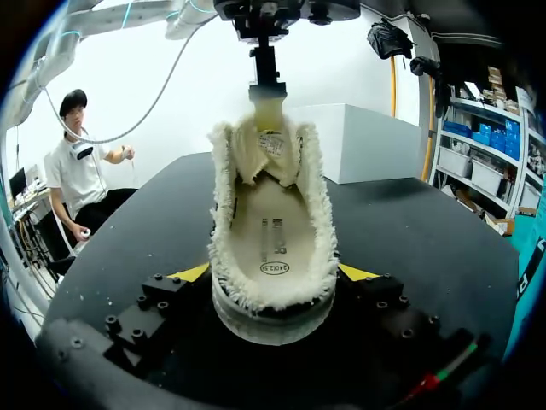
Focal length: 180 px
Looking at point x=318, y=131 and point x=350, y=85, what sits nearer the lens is point x=318, y=131.
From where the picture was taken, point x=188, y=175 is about 357 millimeters away.
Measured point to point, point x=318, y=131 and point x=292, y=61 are 1175 millimeters apart.
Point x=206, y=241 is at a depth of 160 millimeters.
